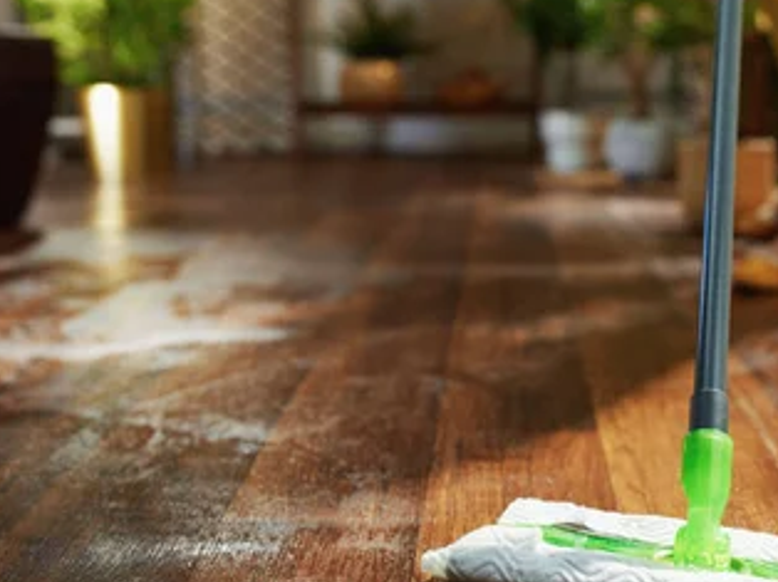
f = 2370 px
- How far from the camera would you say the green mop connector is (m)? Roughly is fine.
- Around 1.2 m
